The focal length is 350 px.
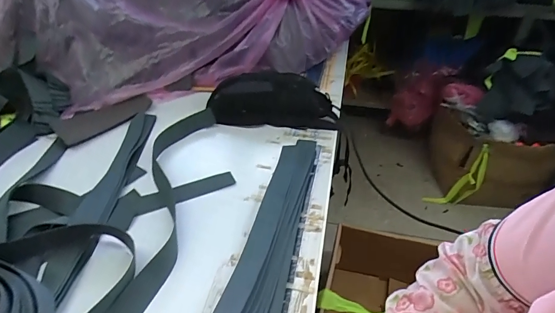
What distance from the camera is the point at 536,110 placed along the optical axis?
1.327m

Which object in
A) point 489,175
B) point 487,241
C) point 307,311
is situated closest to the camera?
point 487,241

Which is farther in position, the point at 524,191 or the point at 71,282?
the point at 524,191

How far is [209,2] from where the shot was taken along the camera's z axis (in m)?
0.877

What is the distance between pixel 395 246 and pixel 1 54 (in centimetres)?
119.7

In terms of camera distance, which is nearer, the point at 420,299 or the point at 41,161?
the point at 420,299

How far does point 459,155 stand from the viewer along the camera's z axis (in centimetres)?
153.1

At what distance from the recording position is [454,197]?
153.2cm

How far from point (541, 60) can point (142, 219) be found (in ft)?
4.786

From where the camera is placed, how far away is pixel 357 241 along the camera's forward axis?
1.147 m

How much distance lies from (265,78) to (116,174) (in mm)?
384

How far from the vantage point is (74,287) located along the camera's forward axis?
0.479m

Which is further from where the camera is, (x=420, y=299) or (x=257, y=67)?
(x=257, y=67)

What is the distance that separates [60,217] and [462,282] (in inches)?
22.38

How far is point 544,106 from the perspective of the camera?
51.90 inches

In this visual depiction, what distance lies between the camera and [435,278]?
343 mm

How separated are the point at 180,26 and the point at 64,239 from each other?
1.699 feet

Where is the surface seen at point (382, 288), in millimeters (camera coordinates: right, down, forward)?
(383, 480, 1285)

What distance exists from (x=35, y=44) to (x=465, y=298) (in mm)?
979

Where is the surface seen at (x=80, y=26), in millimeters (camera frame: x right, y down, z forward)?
(-443, -290, 789)

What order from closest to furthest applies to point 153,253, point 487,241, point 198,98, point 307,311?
1. point 487,241
2. point 307,311
3. point 153,253
4. point 198,98

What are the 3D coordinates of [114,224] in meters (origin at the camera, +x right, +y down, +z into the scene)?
(-0.265, 0.109, 0.571)

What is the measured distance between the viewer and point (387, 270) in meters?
1.214
